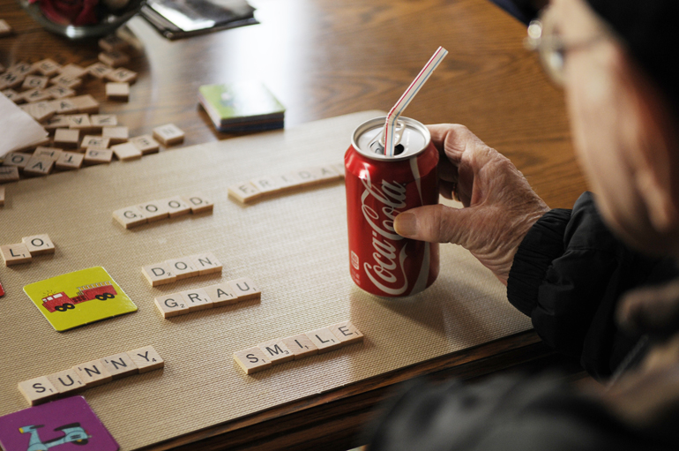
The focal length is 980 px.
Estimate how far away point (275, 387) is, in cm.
65.5
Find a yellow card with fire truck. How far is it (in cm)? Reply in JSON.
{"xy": [79, 298], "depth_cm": 71.1}
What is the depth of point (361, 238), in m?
0.69
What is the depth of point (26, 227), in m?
0.78
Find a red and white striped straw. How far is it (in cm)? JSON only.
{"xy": [409, 98], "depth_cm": 67.4}
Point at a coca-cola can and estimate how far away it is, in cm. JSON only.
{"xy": [384, 204], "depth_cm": 66.9}
